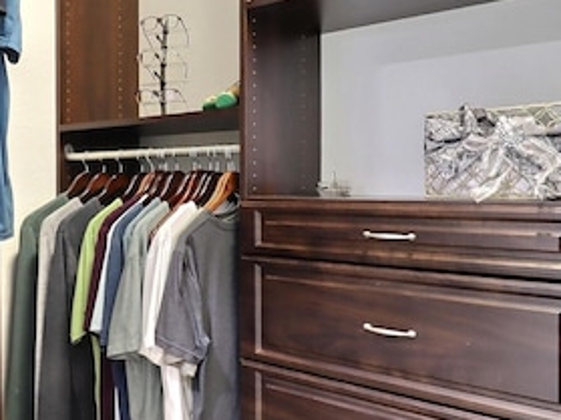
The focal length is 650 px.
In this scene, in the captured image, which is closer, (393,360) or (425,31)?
(393,360)

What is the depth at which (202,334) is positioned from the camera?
1558mm

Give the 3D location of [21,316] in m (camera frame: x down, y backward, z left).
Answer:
(0.32, -1.88, 0.78)

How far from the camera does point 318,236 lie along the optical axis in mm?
1483

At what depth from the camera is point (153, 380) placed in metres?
1.63

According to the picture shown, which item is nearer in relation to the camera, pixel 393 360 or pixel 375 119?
pixel 393 360

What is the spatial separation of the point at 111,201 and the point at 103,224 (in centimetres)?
25

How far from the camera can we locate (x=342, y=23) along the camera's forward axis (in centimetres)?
182

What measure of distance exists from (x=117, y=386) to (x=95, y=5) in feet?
4.33

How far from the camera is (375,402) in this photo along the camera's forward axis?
4.64 feet

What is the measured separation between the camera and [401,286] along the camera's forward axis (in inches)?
54.2

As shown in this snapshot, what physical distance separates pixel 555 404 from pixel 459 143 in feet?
1.86

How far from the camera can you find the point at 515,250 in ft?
4.11

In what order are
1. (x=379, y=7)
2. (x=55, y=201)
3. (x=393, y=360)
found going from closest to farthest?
(x=393, y=360)
(x=379, y=7)
(x=55, y=201)

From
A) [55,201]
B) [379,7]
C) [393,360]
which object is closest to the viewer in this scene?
[393,360]

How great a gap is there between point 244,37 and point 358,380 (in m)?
0.86

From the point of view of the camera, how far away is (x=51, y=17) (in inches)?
82.9

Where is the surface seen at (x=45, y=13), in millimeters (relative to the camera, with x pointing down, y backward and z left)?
(-650, -2087, 779)

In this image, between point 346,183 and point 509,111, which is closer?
point 509,111

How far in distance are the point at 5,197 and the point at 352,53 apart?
1028 mm

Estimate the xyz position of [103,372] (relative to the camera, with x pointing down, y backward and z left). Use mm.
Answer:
(444, -1729, 485)

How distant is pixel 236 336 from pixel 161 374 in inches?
8.3

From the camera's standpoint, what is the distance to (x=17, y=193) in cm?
200
